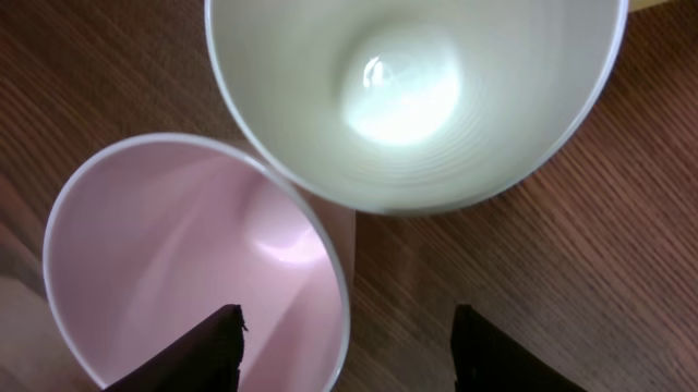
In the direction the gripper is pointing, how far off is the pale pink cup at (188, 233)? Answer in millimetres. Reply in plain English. The approach-axis offset between the TCP and the pale pink cup at (188, 233) is 43 millimetres.
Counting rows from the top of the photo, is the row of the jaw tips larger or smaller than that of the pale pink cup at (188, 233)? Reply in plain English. The row number is larger for the jaw tips.
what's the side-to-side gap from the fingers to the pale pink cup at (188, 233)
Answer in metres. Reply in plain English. The left/right displacement of the pale pink cup at (188, 233) relative to the tool tip is 0.060 metres to the left.
